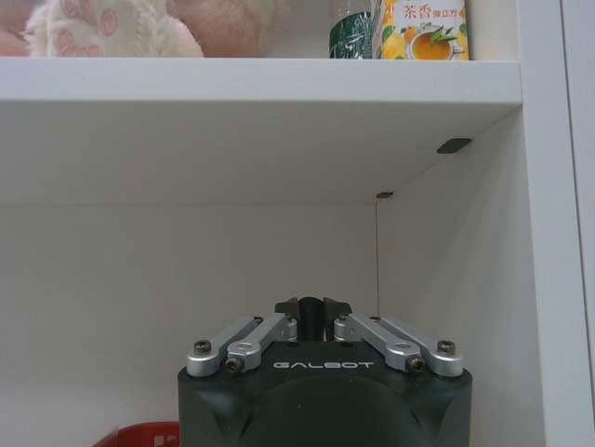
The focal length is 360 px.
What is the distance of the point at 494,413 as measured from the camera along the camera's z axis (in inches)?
6.35

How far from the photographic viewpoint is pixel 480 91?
0.142 meters

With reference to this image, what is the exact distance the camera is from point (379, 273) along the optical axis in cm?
36.4

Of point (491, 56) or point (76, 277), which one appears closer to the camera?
point (491, 56)

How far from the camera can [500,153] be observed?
0.513 feet

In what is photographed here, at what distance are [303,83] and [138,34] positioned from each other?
0.263 ft

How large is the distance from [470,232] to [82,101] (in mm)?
184

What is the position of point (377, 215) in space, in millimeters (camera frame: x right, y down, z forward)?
(86, -11, 368)

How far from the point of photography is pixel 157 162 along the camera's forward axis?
0.220 meters

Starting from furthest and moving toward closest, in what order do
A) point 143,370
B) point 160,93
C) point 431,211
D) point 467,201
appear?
point 143,370 → point 431,211 → point 467,201 → point 160,93

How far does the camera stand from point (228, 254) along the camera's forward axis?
0.370 meters

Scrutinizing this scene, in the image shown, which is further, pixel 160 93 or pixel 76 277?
pixel 76 277

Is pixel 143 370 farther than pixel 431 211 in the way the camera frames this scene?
Yes

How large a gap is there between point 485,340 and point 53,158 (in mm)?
252

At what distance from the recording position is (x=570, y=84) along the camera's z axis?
0.142 m

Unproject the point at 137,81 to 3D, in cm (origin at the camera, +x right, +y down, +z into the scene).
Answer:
(-6.0, -5.6, 13.8)

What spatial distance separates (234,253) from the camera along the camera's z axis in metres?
0.370

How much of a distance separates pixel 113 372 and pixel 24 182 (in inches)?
7.81

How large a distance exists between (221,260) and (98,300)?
0.426ft

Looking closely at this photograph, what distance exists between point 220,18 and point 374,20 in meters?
0.110

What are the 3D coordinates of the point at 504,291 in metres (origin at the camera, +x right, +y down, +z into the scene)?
(0.090, 0.028, 0.154)

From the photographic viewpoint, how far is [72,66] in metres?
0.138

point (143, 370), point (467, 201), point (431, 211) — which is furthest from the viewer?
point (143, 370)
